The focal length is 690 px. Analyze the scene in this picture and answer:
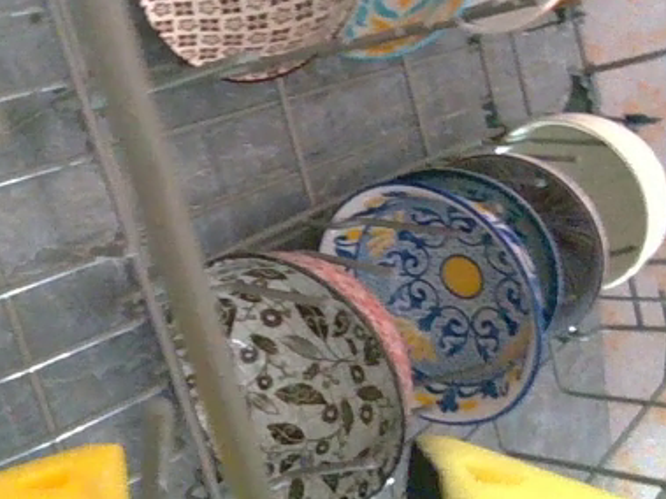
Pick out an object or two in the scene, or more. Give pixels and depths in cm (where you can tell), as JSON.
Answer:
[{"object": "blue-and-white bowl", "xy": [452, 306], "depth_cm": 35.6}, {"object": "leaf-patterned bowl", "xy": [311, 385]}]

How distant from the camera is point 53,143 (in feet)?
0.994

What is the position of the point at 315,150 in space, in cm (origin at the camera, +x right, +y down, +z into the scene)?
(-1.1, -6.1, 42.2)

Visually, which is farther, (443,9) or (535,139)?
(535,139)

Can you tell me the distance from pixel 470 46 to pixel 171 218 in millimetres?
521

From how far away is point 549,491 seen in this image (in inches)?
3.07

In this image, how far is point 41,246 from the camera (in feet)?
0.974

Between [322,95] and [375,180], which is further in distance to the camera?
[375,180]

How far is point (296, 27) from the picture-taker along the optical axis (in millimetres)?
330

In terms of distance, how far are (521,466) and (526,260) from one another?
0.241 meters

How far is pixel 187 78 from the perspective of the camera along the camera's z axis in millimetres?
331

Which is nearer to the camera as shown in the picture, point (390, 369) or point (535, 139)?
point (390, 369)

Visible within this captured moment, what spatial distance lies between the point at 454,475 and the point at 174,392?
0.272 m

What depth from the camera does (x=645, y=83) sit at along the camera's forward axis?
2.305 ft

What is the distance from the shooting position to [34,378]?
292 millimetres

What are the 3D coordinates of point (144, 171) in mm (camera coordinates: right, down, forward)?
(-19, -8, 67)

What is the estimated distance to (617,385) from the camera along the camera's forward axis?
734 millimetres

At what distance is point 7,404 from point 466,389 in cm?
21.4
